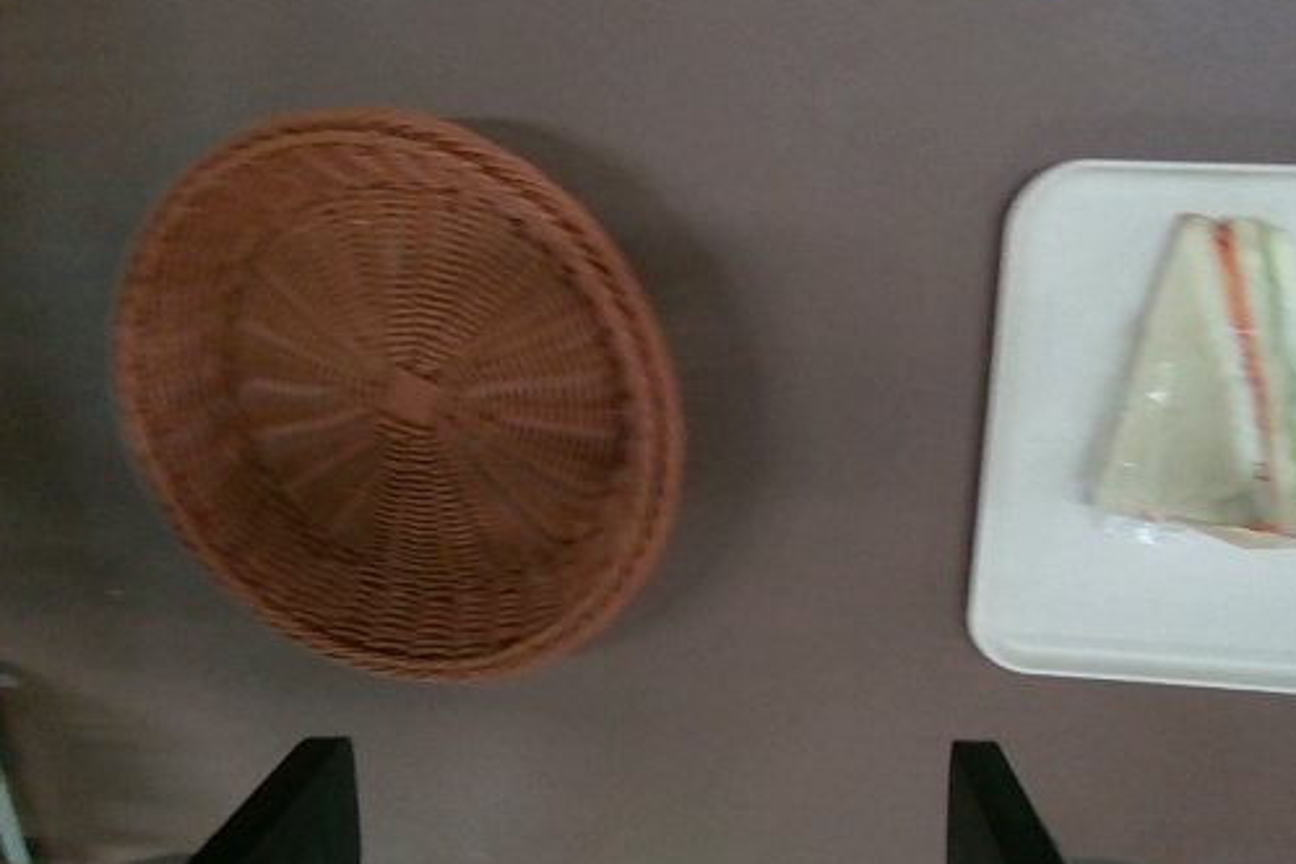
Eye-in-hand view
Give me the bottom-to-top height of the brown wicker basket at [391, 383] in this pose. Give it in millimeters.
59 mm
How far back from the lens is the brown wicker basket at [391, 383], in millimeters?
524 mm
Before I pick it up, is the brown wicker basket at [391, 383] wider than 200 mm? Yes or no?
yes
